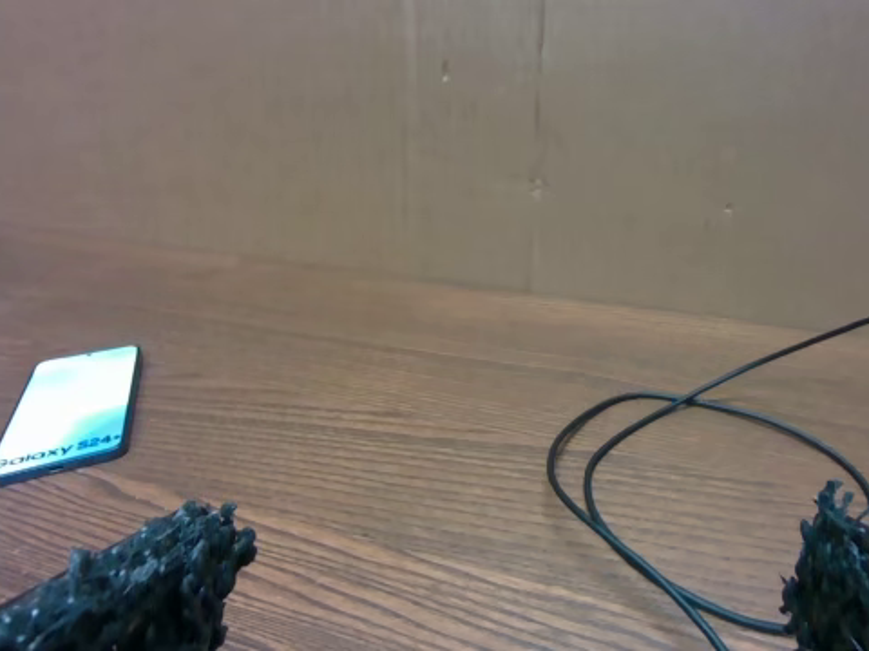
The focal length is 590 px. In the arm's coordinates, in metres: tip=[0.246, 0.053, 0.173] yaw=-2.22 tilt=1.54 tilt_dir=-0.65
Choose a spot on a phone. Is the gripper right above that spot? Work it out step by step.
Phone: at (66, 433)
Going straight down, the gripper lands: below the image
Error right in the image: about -0.309 m
Error up in the image: about 0.252 m
Image right, in the arm's axes = (cos(yaw), sin(yaw)) = (cos(-2.22), sin(-2.22)) = (-0.605, -0.797)
Image up, in the arm's axes = (-sin(yaw), cos(yaw)) = (0.797, -0.605)
Move = error right * image right + error up * image up = -0.309 * (-0.605, -0.797) + 0.252 * (0.797, -0.605) = (0.388, 0.094) m
Goal = tip + move = (0.246, 0.053) + (0.388, 0.094) = (0.634, 0.147) m
Length of the move = sqrt(0.388^2 + 0.094^2) = 0.399 m
Lined up (within 0.02 m)? 0.399 >= 0.02, so no
